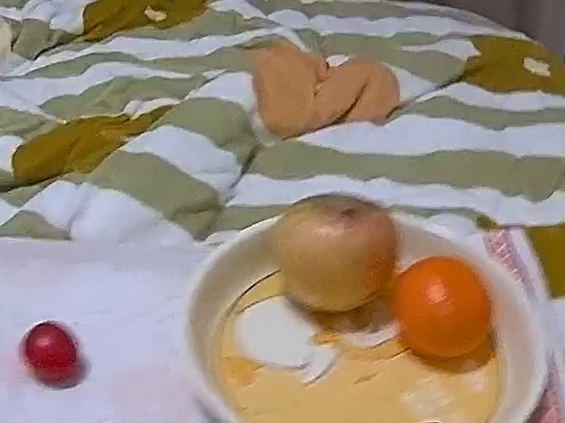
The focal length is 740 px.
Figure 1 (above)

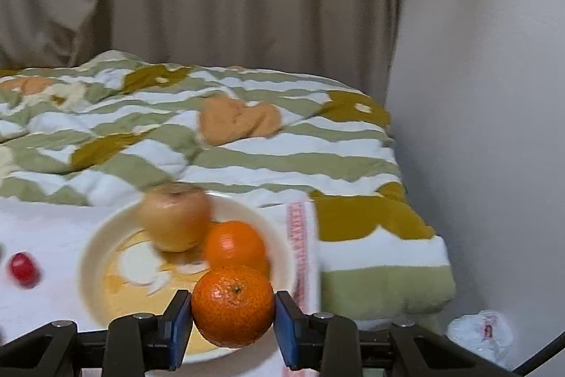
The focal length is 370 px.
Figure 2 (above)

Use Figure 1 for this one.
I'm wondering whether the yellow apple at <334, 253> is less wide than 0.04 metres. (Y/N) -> N
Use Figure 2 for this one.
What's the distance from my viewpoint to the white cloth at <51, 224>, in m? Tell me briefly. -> The estimated depth of the white cloth at <51, 224> from the camera is 0.410 metres.
